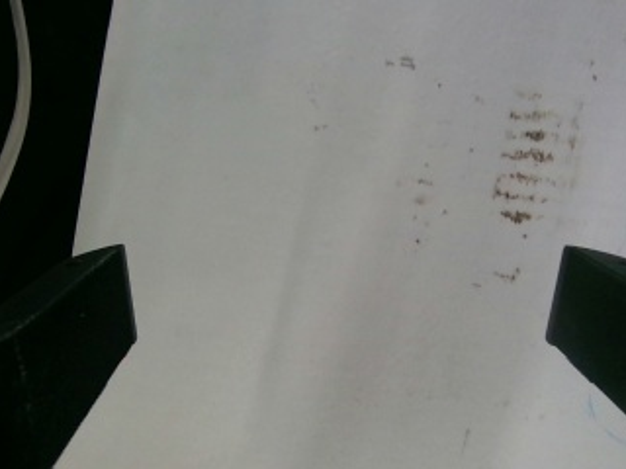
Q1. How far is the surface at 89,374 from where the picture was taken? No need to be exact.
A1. It's roughly 8 centimetres from the lens.

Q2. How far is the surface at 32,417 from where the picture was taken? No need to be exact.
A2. It's roughly 6 centimetres from the lens.

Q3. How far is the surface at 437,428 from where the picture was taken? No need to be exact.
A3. It's roughly 24 centimetres from the lens.

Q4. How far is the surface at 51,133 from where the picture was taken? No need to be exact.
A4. It's roughly 23 centimetres from the lens.

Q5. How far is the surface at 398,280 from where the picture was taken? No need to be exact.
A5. It's roughly 24 centimetres from the lens.

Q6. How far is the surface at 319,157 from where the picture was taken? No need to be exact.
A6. It's roughly 23 centimetres from the lens.

